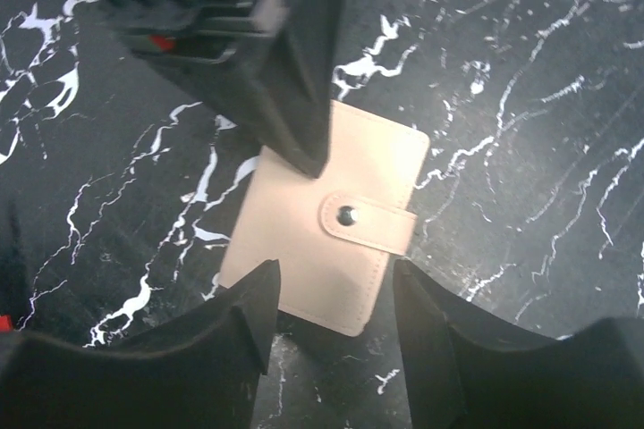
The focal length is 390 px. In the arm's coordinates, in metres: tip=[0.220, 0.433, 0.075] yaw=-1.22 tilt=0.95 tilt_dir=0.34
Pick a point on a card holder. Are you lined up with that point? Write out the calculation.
Card holder: at (327, 223)
Going straight down, the gripper lands at: (322, 260)
Offset right in the image ≈ 0.003 m
Offset up in the image ≈ 0.019 m
Image right, in the arm's axes = (cos(yaw), sin(yaw)) = (cos(-1.22), sin(-1.22)) = (0.344, -0.939)
Image up, in the arm's axes = (-sin(yaw), cos(yaw)) = (0.939, 0.344)
Move = offset right * image right + offset up * image up = 0.003 * (0.344, -0.939) + 0.019 * (0.939, 0.344) = (0.019, 0.004) m
New position = tip + move = (0.220, 0.433) + (0.019, 0.004) = (0.239, 0.437) m
Distance to move = sqrt(0.019^2 + 0.004^2) = 0.019 m
Lined up (within 0.02 m)? 0.019 < 0.02, so yes
